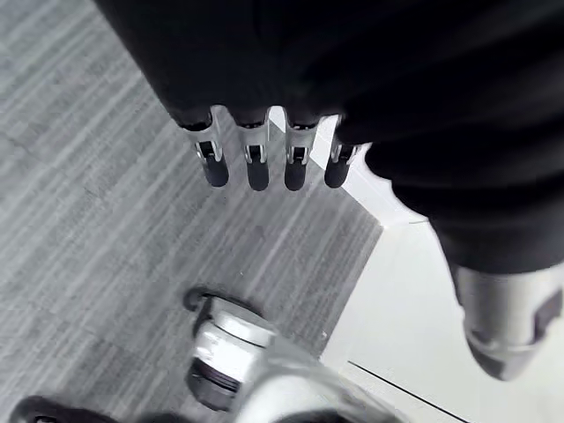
The surface at 68,55 and the surface at 179,287 sit about 0.581 m from each other.
The surface at 442,246 lies at roughly 0.089 m from the camera.
In this image, the depth of the surface at 68,55 is roughly 0.590 m.
The camera is separated from the surface at 256,270 by 0.708 m.
